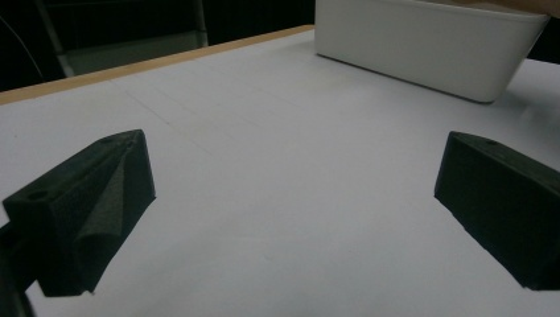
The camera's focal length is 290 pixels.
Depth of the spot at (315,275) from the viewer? 0.157m
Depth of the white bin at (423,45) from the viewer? 0.340m
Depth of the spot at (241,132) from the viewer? 0.273m
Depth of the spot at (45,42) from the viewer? 1.336m
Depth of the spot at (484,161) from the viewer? 0.077m
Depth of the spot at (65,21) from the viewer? 1.358m
